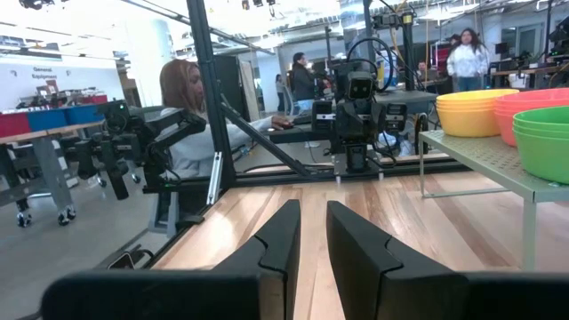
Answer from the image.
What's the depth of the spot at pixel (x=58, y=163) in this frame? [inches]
Approx. 119.7 in

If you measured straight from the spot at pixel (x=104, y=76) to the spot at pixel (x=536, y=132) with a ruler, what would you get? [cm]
Approx. 503.0 cm

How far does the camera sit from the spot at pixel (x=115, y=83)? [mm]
Approx. 4288 mm

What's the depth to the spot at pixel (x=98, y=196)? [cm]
Approx. 380.7 cm

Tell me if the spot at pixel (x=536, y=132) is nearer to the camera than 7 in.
No

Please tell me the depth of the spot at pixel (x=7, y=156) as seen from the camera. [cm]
Approx. 295.2 cm

